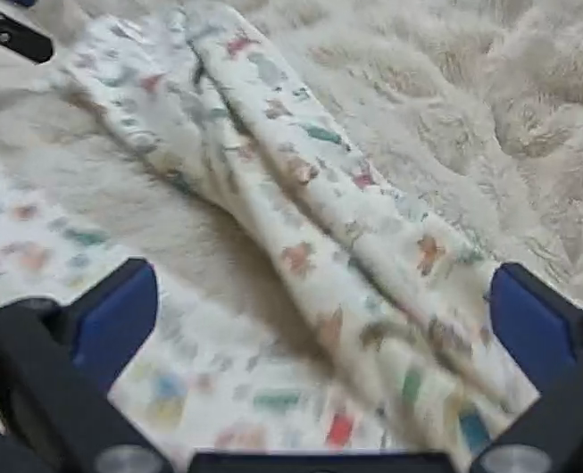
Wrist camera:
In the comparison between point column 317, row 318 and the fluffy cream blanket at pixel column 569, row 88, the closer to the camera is point column 317, row 318.
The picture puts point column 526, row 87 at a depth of 47 centimeters.
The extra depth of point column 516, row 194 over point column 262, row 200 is 13 centimeters.
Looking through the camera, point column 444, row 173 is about 39 centimeters away.
